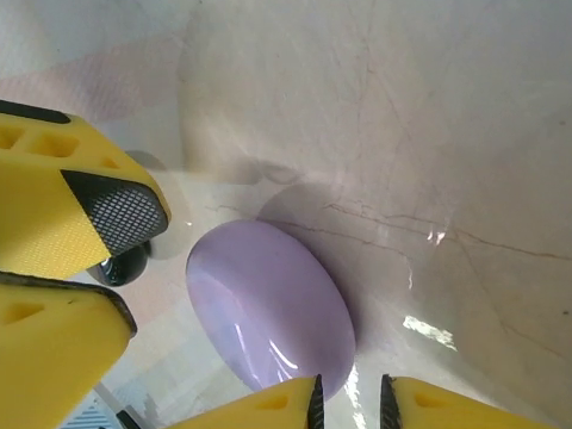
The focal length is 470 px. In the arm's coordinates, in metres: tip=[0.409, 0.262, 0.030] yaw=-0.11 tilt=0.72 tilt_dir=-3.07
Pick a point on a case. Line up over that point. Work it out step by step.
Case: at (272, 308)
Where the gripper would land: (400, 351)
Offset right in the picture ~ -0.021 m
Offset up in the picture ~ 0.013 m
Picture right, in the arm's axes = (cos(yaw), sin(yaw)) = (cos(-0.11), sin(-0.11)) = (0.994, -0.110)
Picture up, in the arm's axes = (-sin(yaw), cos(yaw)) = (0.110, 0.994)
Move = offset right * picture right + offset up * picture up = -0.021 * (0.994, -0.110) + 0.013 * (0.110, 0.994) = (-0.019, 0.015) m
New position = tip + move = (0.409, 0.262) + (-0.019, 0.015) = (0.390, 0.277) m
Length of the move = sqrt((-0.019)**2 + 0.015**2) = 0.024 m
Lined up before moving (within 0.02 m)? 0.024 >= 0.02, so no
